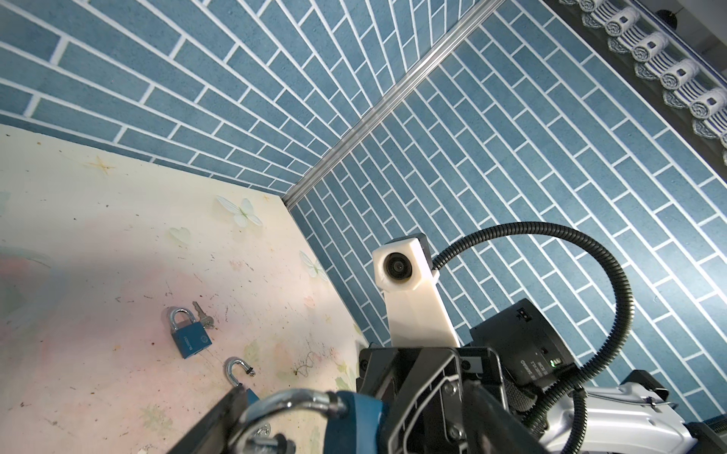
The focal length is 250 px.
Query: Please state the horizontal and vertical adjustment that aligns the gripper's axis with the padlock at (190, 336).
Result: You'd move 209 millimetres to the left and 156 millimetres down.
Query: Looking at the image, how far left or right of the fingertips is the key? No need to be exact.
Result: Around 211 millimetres to the left.
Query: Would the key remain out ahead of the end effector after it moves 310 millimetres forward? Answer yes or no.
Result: no
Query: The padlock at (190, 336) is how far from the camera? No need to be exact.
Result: Somewhere near 332 millimetres.
